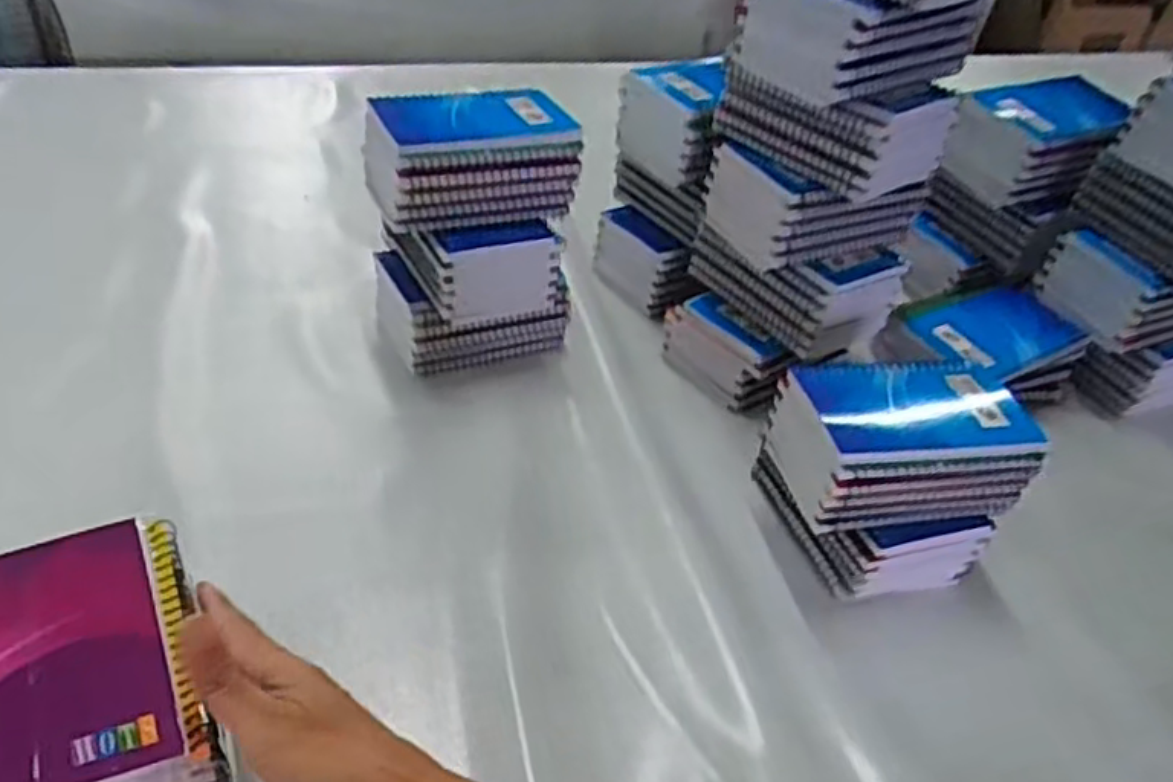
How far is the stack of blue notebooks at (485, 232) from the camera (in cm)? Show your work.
Endpoints: (473, 90), (473, 370)
True size ≈ 20.6 cm
Size in pixels = 370 - 90 = 280 px
Focal length ≈ 940 px
Depth = focal length · true size / size in pixels = 940 · 20.6 / 280 = 69.2 cm
